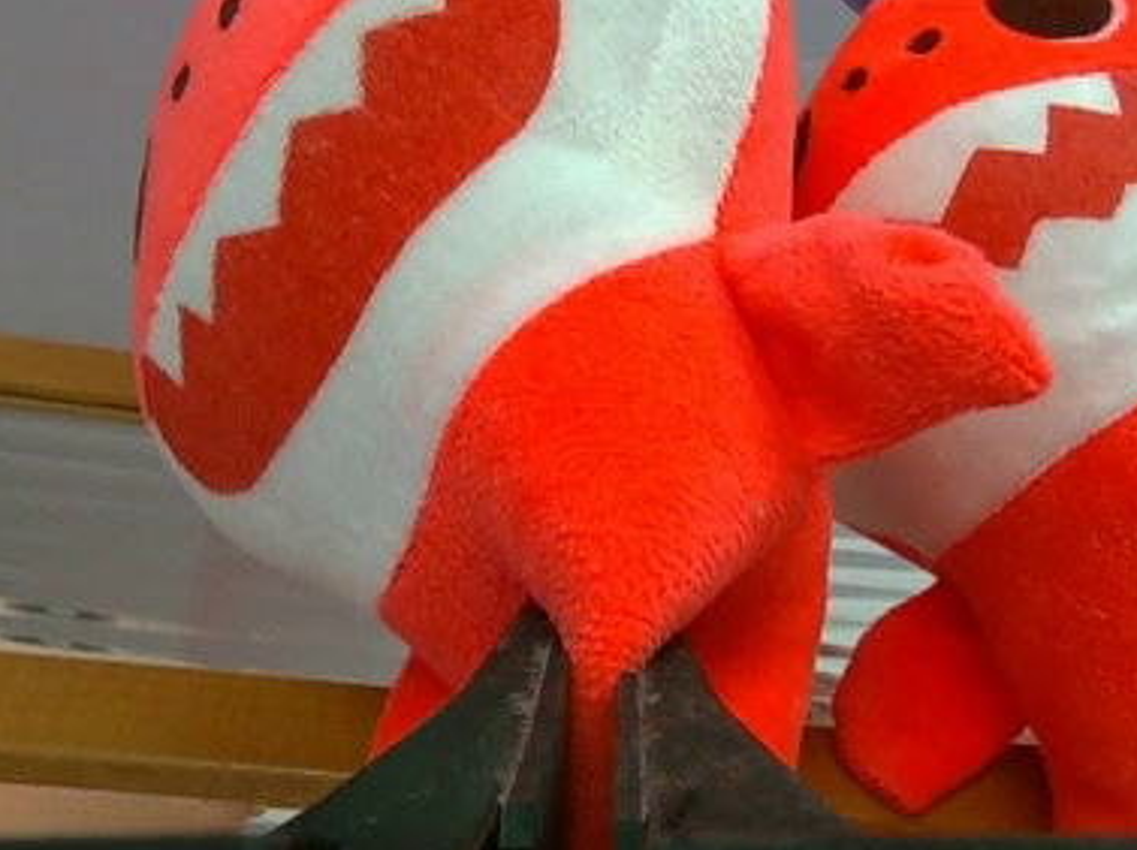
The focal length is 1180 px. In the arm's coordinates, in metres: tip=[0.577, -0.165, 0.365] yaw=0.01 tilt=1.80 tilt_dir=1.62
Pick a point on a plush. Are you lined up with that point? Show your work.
Plush: at (499, 342)
Where the gripper would land if it went straight down: (604, 621)
Gap right in the image: about -0.018 m
Gap up in the image: about 0.012 m
Image right, in the arm's axes = (cos(yaw), sin(yaw)) = (cos(0.01), sin(0.01)) = (1.000, 0.010)
Image up, in the arm's axes = (-sin(yaw), cos(yaw)) = (-0.010, 1.000)
Move = gap right * image right + gap up * image up = -0.018 * (1.000, 0.010) + 0.012 * (-0.010, 1.000) = (-0.018, 0.012) m
Goal = tip + move = (0.577, -0.165) + (-0.018, 0.012) = (0.559, -0.153) m
Length of the move = sqrt((-0.018)^2 + 0.012^2) = 0.022 m
Lined up (within 0.02 m)? 0.022 >= 0.02, so no
